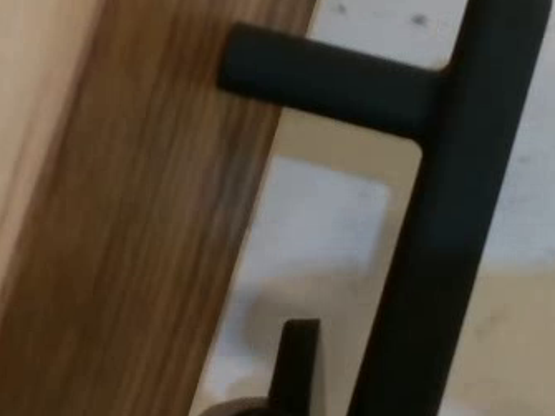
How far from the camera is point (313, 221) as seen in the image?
9.77 inches

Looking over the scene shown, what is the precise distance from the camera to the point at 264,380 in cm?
24.4

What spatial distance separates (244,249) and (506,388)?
71 millimetres

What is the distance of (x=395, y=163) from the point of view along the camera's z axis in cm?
24.5

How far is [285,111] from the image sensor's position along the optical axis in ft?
0.831

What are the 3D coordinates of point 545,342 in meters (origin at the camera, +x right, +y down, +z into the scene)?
(0.062, 0.031, 0.231)

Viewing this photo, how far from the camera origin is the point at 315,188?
24.9cm

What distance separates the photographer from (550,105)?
0.783 feet

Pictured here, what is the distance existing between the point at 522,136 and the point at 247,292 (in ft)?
0.254

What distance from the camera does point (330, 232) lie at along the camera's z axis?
0.810 ft

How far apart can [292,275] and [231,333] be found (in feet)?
0.067

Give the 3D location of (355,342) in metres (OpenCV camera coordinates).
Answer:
(0.019, 0.032, 0.241)

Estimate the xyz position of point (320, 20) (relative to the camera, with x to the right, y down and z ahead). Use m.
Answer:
(0.011, -0.048, 0.256)

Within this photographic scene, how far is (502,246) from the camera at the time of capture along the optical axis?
9.31 inches

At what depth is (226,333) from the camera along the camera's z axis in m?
0.248
